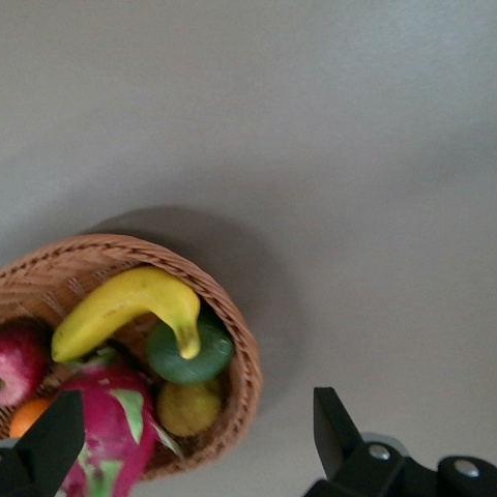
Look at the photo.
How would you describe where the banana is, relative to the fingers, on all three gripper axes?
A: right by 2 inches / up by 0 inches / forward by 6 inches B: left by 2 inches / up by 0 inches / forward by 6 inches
B: left by 2 inches / up by 0 inches / forward by 6 inches
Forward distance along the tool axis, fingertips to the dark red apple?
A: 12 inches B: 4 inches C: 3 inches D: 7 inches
D: 7 inches
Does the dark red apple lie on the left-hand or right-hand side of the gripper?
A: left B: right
A: left
